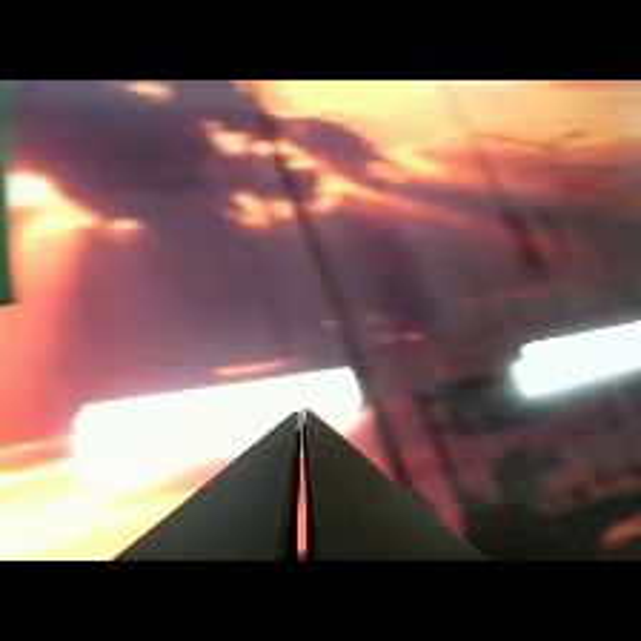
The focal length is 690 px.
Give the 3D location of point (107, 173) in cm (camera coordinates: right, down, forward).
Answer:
(-13.3, -11.0, 47.6)

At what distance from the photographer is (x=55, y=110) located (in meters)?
0.48

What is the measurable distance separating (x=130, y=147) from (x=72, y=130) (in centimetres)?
4.0

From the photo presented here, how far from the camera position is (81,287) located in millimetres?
442

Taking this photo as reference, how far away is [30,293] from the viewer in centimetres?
43.0

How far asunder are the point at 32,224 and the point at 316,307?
0.20 metres

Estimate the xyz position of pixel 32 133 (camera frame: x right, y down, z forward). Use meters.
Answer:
(-0.180, -0.135, 0.465)

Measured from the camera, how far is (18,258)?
43.2 cm

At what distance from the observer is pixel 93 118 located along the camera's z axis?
48.6 centimetres

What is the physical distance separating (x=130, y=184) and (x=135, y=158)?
0.02 m

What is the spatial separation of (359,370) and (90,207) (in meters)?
0.22

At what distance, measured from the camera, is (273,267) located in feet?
1.64

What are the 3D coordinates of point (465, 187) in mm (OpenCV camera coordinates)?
(146, -127, 604)

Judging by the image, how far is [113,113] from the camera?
1.622 feet

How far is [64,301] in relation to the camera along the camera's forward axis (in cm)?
43.5

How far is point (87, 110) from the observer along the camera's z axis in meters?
0.49
